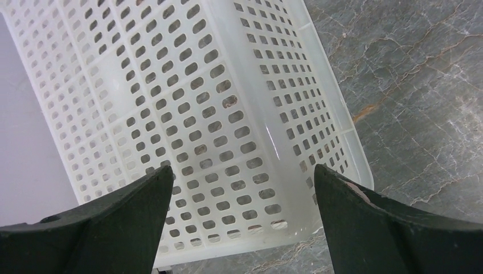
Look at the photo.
Measured sideways from the fingers, the position of the white basket at (188, 84) is 1.3 inches left.
The z-distance from the camera to the white basket at (188, 84) is 5.9 inches.
